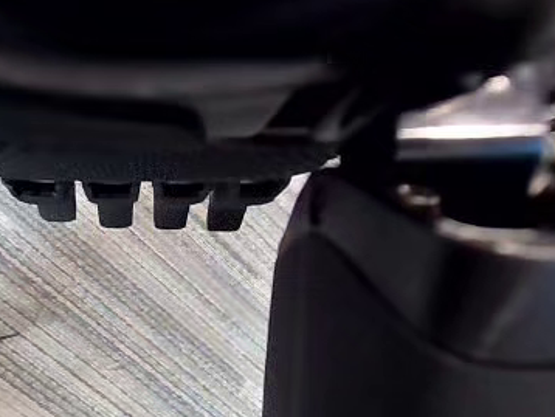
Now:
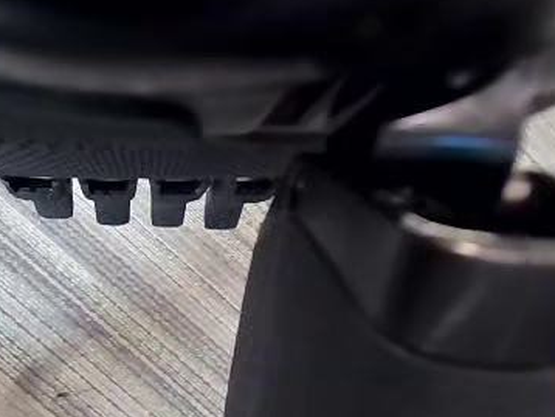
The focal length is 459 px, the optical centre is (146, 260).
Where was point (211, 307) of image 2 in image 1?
[134, 253]
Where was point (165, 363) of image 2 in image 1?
[89, 307]
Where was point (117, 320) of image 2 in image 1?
[39, 266]
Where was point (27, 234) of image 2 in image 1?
out of view
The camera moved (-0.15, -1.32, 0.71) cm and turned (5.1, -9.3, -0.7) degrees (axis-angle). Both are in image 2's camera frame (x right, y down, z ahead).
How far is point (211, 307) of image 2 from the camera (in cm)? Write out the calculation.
Match in image 1: (134, 253)
Lens distortion: small
With the camera's turn undone = (134, 253) rotated by (-5.1, 9.3, 0.7) degrees = (209, 294)
Shift in y = 294 - 307 = -13 px
Pixels from centre = 294 - 260 = 34 px
Depth = (focal length · move down - pixels from centre · move ahead) / shift = (459 · (-1.32) - 34 · 0.71) / (-13) = (-605.88 - 24.14) / (-13) = -630.02 / (-13) = 48.5 cm
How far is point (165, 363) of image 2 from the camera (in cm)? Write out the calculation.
Match in image 1: (89, 307)
Lens distortion: small
With the camera's turn undone = (89, 307) rotated by (-5.1, 9.3, 0.7) degrees = (163, 348)
Shift in y = 348 - 363 = -15 px
Pixels from centre = 348 - 260 = 88 px
Depth = (focal length · move down - pixels from centre · move ahead) / shift = (459 · (-1.32) - 88 · 0.71) / (-15) = (-605.88 - 62.48) / (-15) = -668.36 / (-15) = 44.6 cm
